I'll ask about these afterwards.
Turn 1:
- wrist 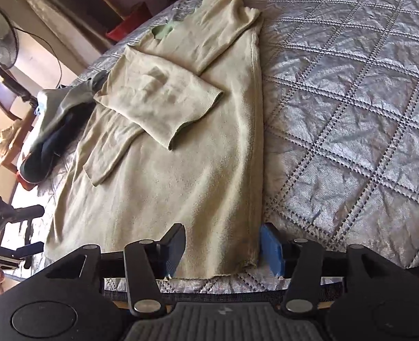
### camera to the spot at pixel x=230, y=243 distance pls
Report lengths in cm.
17.6 cm

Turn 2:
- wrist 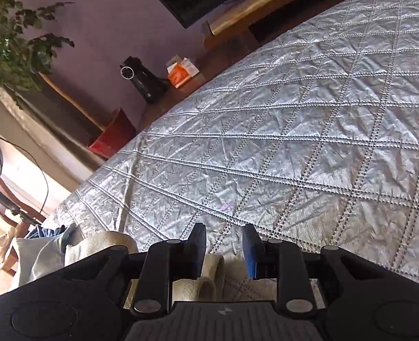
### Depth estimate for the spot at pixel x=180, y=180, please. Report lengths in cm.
35.3 cm

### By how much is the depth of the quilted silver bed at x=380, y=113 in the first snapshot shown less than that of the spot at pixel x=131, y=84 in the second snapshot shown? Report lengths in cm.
122.2 cm

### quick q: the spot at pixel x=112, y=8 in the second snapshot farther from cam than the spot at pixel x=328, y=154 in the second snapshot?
Yes

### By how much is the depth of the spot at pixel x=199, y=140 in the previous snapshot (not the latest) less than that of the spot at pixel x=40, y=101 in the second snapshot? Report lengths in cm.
88.8 cm

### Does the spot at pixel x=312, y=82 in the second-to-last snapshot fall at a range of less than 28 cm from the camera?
Yes

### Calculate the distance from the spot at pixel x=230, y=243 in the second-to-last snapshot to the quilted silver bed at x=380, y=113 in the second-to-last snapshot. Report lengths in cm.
15.0 cm

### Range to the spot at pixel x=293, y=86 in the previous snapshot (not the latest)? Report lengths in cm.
22.1 cm

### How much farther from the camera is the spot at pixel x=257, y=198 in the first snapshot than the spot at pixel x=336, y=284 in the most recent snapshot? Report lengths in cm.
12.3 cm

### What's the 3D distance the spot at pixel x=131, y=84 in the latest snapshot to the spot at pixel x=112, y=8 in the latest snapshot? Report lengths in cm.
46.9 cm

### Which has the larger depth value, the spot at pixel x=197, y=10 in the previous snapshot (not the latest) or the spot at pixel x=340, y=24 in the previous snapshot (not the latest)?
The spot at pixel x=197, y=10 in the previous snapshot (not the latest)

